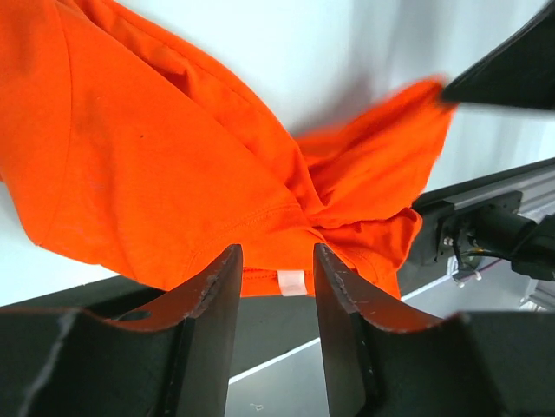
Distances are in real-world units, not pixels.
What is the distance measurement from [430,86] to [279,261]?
7.16 inches

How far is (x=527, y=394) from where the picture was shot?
0.098 ft

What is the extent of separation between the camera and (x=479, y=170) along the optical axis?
473mm

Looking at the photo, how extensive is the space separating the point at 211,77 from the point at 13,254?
176mm

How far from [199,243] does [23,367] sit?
0.225 m

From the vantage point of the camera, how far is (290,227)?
10.50 inches

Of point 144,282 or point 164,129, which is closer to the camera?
point 164,129

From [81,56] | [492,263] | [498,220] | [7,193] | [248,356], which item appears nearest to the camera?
[81,56]

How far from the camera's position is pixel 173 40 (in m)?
0.216

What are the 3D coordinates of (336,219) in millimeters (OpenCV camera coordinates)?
(51, 7, 304)

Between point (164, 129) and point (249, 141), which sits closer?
point (164, 129)

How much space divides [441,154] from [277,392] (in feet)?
1.157

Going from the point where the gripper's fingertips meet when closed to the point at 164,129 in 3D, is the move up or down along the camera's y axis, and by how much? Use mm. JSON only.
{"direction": "up", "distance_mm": 71}

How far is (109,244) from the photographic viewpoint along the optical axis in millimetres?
235

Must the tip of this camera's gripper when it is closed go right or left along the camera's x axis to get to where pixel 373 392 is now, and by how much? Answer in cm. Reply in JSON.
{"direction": "right", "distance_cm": 1.9}

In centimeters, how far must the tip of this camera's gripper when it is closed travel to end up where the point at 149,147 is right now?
12.4

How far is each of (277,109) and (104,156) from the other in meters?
0.138

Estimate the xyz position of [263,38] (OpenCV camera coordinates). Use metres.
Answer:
(-0.013, -0.130, 0.255)

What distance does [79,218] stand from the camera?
219mm

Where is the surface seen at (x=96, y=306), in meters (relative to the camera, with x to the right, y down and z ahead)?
(-0.144, 0.074, 0.263)

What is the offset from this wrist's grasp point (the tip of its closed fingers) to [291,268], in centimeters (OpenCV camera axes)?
(1.2, 3.1, 14.3)

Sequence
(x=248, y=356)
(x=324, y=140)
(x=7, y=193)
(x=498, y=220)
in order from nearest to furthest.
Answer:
(x=7, y=193) < (x=324, y=140) < (x=248, y=356) < (x=498, y=220)

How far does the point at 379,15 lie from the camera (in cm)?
29.9

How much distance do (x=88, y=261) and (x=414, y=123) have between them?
0.264 metres

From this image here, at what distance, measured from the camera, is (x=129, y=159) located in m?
0.216

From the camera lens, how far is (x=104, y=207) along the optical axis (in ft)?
0.730

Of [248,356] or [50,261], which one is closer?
[50,261]
